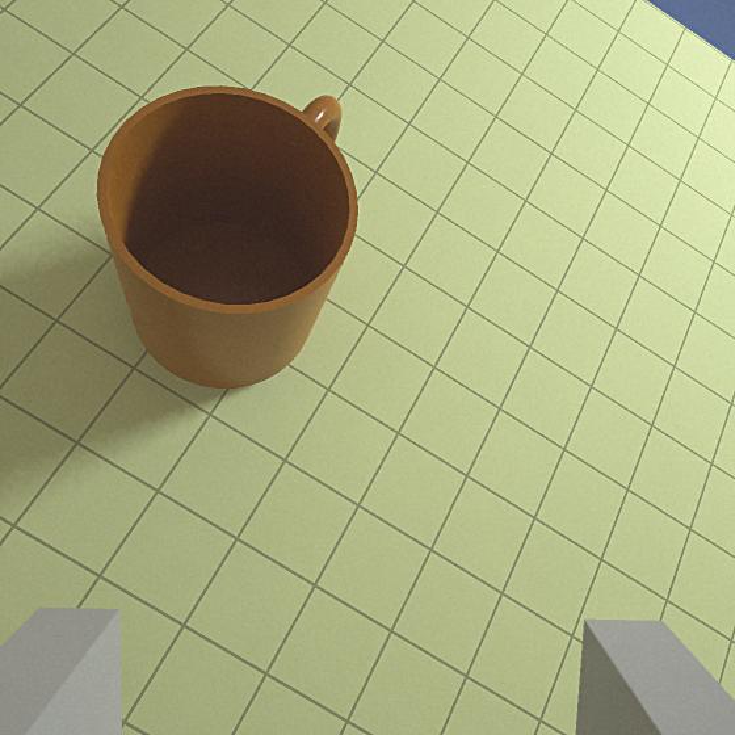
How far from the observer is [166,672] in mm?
246

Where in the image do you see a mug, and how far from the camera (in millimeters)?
(227, 227), 300 millimeters

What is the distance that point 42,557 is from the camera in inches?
9.73

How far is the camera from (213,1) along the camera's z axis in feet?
1.110

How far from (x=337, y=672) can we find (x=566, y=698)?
0.105m

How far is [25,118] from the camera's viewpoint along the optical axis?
0.295 m

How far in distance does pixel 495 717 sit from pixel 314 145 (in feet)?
0.805

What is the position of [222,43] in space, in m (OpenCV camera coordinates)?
(-0.076, -0.170, 0.332)

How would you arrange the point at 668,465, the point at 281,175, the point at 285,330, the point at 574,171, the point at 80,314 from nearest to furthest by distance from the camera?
the point at 285,330 < the point at 281,175 < the point at 80,314 < the point at 668,465 < the point at 574,171

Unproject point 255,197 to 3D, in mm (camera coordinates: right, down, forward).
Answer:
(-49, -74, 277)

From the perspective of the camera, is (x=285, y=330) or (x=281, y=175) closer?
(x=285, y=330)

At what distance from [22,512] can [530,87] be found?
0.347 metres

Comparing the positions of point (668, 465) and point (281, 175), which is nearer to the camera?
point (281, 175)

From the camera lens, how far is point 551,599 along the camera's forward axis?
292 mm

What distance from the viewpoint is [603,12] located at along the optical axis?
40.9 centimetres

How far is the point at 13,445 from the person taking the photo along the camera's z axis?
0.256 metres

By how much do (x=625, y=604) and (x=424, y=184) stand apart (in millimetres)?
233

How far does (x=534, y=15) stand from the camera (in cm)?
39.3
